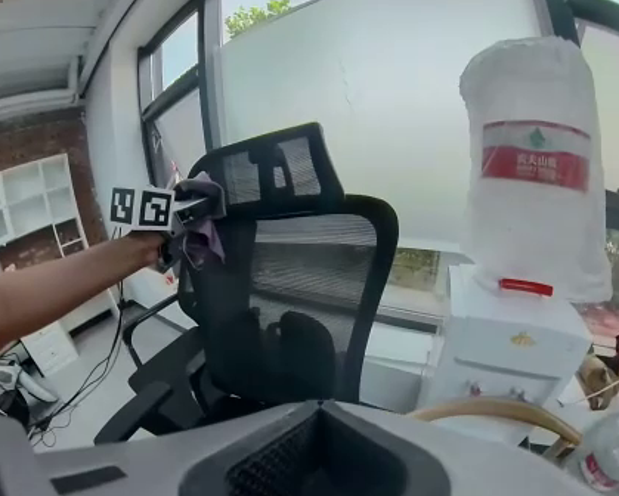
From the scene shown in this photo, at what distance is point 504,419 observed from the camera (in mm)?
301

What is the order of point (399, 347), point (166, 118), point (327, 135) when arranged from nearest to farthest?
1. point (399, 347)
2. point (327, 135)
3. point (166, 118)

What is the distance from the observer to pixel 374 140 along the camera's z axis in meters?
0.948

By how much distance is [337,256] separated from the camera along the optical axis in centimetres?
43.0

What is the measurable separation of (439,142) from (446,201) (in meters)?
0.245

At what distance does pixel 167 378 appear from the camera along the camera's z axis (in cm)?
74.7

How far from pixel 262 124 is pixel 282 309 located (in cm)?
112.9

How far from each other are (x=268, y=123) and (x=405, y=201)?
33.05 inches

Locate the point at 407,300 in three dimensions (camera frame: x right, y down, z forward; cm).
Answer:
(53.9, 27.6, 113.9)

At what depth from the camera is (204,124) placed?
130.1 cm

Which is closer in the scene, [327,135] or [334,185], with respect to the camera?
[334,185]

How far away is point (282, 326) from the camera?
1.580 ft

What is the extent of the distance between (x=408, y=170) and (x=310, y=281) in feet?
2.438

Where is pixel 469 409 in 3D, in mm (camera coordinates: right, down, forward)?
(325, 311, 310)

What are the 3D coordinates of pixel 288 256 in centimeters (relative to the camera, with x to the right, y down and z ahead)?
(-4.4, 1.7, 47.5)

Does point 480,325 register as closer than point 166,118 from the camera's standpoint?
Yes

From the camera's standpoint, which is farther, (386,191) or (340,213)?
(386,191)

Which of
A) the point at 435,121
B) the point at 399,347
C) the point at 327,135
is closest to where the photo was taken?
the point at 435,121

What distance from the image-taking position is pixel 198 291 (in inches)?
22.02

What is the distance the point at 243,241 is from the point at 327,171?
0.823 feet

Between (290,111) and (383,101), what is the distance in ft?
1.545

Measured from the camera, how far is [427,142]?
0.836 meters

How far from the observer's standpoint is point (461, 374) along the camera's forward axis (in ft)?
1.167
